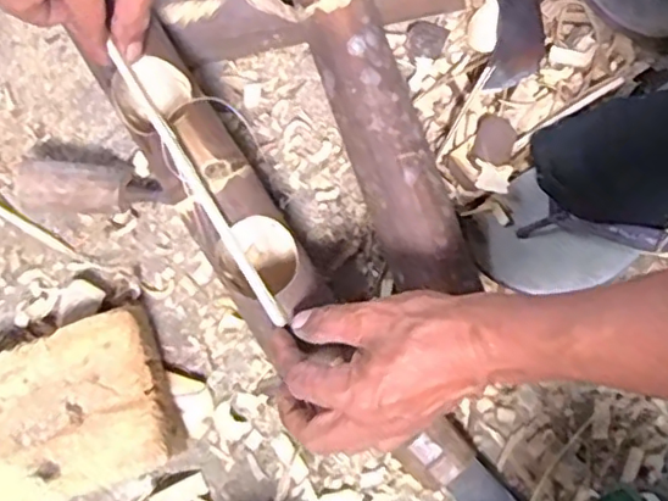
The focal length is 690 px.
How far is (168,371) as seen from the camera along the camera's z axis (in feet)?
1.844

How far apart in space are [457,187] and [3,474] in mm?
376

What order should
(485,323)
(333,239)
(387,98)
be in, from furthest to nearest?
1. (333,239)
2. (387,98)
3. (485,323)

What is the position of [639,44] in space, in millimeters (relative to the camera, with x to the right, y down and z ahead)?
(256, -171, 536)

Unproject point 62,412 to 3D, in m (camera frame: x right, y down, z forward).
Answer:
(-0.183, 0.104, 0.530)

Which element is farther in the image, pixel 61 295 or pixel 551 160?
pixel 61 295

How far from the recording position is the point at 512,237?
0.520m

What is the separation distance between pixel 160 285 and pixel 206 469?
0.139 m

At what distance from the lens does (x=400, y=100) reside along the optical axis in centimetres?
48.8

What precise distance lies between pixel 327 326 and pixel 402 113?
0.156 metres

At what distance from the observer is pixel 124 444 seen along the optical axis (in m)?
0.519

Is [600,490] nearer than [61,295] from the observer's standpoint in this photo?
Yes

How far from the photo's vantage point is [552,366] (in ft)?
1.247

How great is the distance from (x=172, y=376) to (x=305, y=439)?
14.6 centimetres

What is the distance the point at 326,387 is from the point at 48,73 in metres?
0.386

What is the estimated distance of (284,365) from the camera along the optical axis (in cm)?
45.5

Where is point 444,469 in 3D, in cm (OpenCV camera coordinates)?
(7.9, 14.4, 50.8)

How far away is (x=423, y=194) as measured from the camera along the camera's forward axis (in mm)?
490

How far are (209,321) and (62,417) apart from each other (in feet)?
0.374

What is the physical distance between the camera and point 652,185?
1.617ft

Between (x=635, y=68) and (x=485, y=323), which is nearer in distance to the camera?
(x=485, y=323)

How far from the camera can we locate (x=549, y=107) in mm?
535

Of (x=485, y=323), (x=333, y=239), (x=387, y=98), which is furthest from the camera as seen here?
(x=333, y=239)
